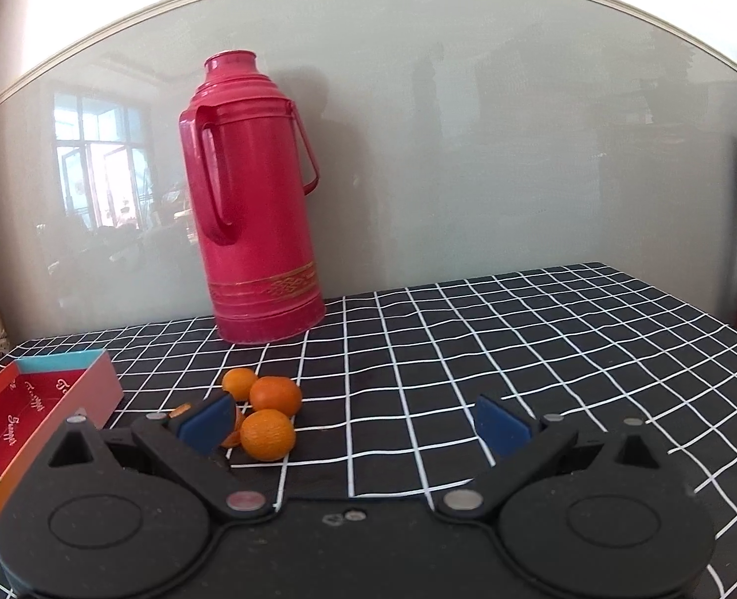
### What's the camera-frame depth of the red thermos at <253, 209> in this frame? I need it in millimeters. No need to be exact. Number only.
373

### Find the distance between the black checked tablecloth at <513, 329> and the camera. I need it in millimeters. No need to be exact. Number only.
379

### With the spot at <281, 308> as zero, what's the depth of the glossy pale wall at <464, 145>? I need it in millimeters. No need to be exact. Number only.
90

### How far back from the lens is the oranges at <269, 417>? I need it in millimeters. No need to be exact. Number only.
233

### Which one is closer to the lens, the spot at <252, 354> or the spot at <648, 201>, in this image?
spot at <252, 354>

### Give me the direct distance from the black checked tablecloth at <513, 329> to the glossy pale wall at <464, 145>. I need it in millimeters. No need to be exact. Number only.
290

